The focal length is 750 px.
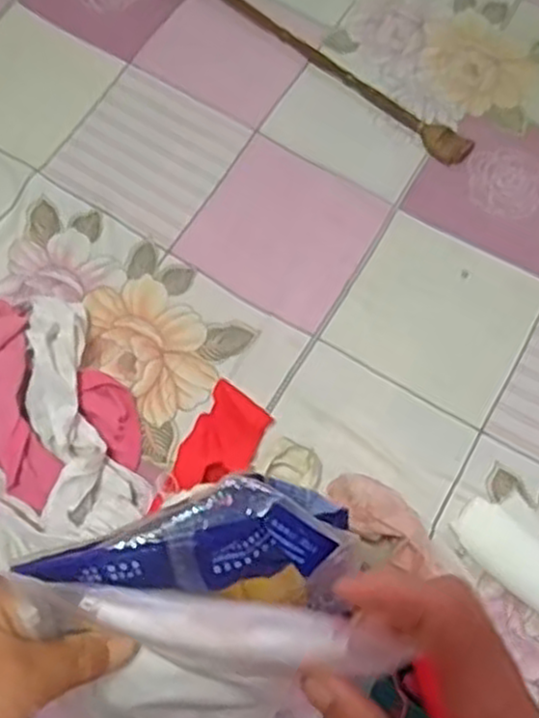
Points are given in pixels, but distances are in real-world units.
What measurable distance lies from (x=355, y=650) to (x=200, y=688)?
0.099 metres

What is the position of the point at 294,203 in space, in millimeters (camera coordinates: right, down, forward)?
(30, -184, 890)

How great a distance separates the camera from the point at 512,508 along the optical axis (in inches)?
28.55

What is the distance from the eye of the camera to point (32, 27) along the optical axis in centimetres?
97.2

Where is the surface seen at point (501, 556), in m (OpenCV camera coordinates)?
(0.218, 0.185, 0.707)

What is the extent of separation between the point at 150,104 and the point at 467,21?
1.450ft

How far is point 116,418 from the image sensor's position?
75.6 cm

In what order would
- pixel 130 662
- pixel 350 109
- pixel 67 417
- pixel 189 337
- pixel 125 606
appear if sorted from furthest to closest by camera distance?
1. pixel 350 109
2. pixel 189 337
3. pixel 67 417
4. pixel 130 662
5. pixel 125 606

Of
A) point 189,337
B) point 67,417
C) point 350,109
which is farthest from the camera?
point 350,109

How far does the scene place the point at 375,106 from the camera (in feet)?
3.068

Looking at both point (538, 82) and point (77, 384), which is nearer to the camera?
point (77, 384)

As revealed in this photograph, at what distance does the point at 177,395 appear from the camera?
790 mm

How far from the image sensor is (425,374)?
807 millimetres

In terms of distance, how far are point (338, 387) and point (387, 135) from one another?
0.334 metres

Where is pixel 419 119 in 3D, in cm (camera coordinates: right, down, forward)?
(18.5, -29.6, 92.9)

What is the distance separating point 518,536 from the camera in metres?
0.710

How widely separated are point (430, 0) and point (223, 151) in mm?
381

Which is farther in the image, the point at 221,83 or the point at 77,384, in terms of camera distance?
the point at 221,83

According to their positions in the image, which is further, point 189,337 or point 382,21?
point 382,21

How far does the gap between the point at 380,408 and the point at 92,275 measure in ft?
1.155

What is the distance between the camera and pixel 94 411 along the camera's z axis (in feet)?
2.456

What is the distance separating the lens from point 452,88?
958mm

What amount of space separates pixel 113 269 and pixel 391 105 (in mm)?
402
